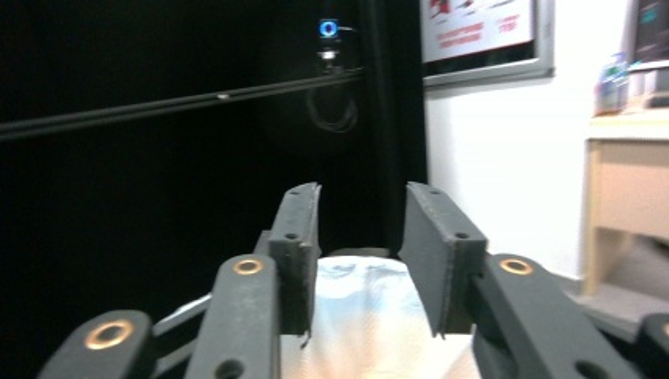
Would you say the liner at column 363, row 324 is behind point column 253, row 54, depth-wise, from the camera's view? Return a boolean. False
Would you say point column 104, row 82 is behind point column 535, row 176, depth-wise, from the camera's view? Return a boolean. False
Would you say point column 138, row 300 is behind point column 289, row 98, depth-wise, from the camera's view? Return a boolean. False
distance from camera to point column 657, row 207? ~115.9 cm.
Straight-line distance, point column 289, row 98 to point column 138, row 300? ~92.8 cm.
Estimate depth: point column 198, row 59. ~115.3 cm.
